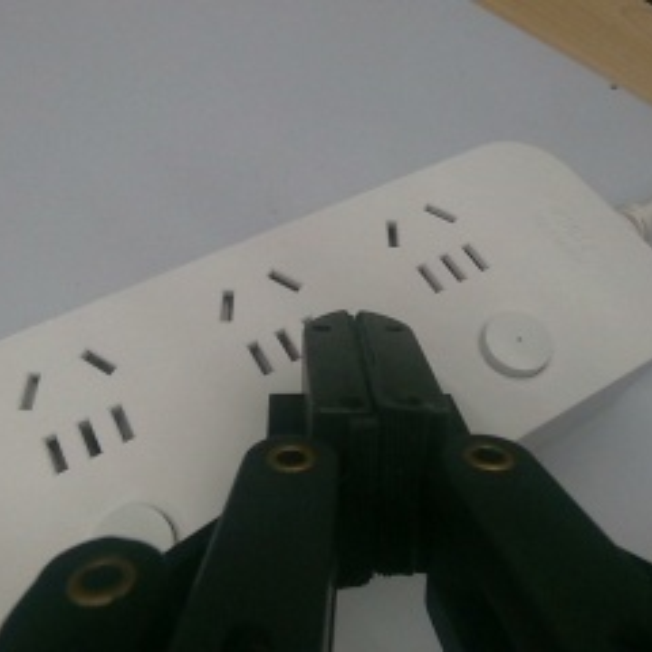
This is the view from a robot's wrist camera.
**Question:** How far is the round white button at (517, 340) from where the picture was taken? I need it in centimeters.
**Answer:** 11.9 cm.

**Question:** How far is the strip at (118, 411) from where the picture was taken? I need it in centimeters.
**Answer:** 11.2 cm.

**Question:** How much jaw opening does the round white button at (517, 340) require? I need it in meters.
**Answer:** 0.015 m.

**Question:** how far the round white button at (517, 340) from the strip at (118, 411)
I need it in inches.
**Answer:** 3.1 in.

